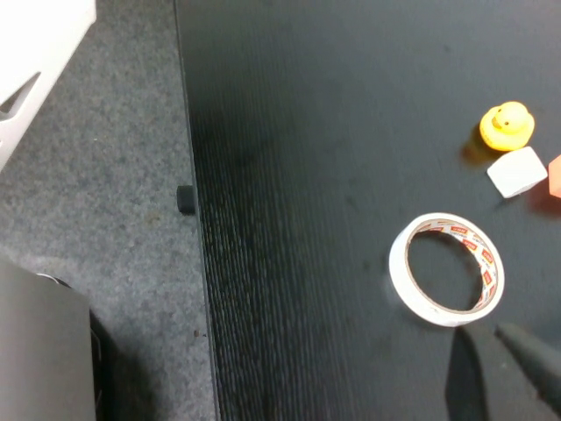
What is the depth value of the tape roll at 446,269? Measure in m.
Around 0.449 metres.

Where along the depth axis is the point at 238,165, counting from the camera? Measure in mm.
About 428 millimetres.

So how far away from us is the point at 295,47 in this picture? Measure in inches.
19.2 inches from the camera.

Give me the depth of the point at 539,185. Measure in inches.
Depth: 19.7 inches.

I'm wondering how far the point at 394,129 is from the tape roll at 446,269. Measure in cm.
That's roughly 13.3 centimetres.

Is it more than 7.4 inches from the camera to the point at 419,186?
yes

